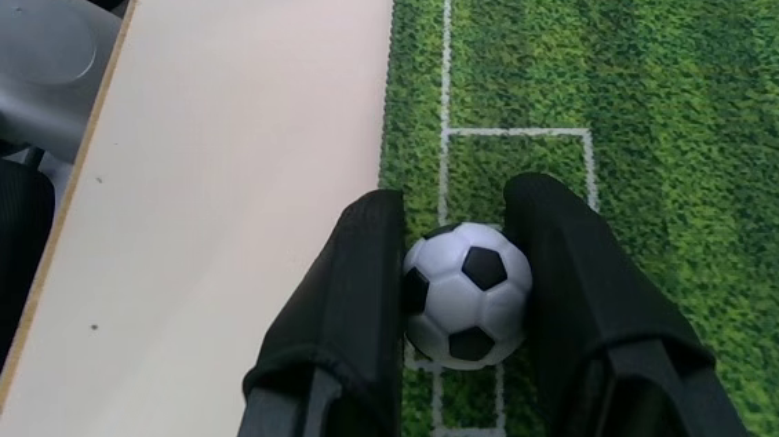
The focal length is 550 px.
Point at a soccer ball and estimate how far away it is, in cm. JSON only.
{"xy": [468, 295], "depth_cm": 7.7}
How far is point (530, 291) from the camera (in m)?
0.079
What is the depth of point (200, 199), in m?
0.115
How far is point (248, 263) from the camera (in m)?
0.108
